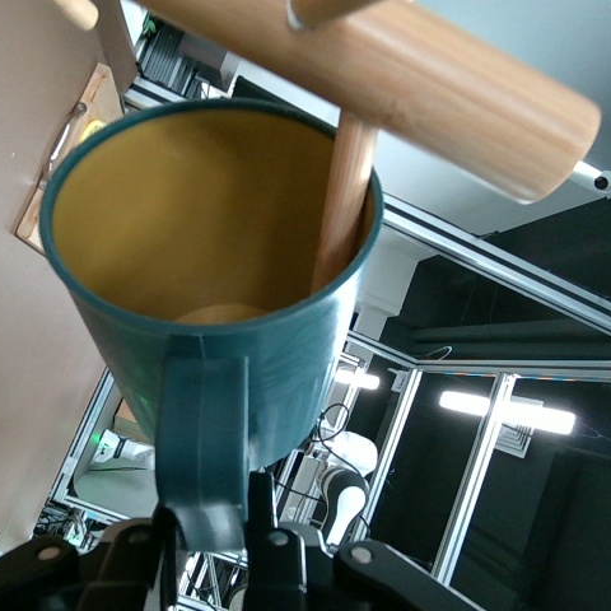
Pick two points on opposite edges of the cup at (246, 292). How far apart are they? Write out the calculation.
True size ≈ 10.2 cm
Edge pixels: (161, 106), (310, 430)
Apparent size = √((310 - 161)² + (430 - 106)²) = 357 px
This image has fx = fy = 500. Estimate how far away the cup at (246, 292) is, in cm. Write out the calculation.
Distance from the camera = focal length · true size / apparent size = 500 · 10.2 / 357 = 14.3 cm
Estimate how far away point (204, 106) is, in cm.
13.4
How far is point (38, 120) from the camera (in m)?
0.51
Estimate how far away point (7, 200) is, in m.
0.52
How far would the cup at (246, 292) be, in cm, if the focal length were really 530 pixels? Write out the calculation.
Distance from the camera = focal length · true size / apparent size = 530 · 10.2 / 357 = 15.1 cm
